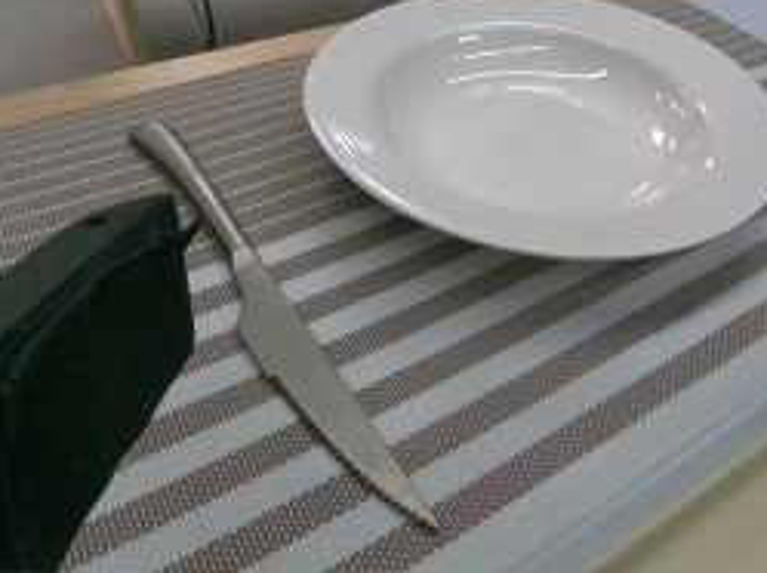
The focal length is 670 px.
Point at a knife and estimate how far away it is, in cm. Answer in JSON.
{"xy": [275, 337], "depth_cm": 23.2}
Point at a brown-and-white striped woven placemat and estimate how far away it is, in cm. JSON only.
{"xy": [543, 371], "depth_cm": 23.1}
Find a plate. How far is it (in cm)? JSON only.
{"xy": [531, 115], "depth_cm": 34.2}
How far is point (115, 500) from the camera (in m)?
0.188
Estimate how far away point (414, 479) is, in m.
0.199
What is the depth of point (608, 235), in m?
0.240
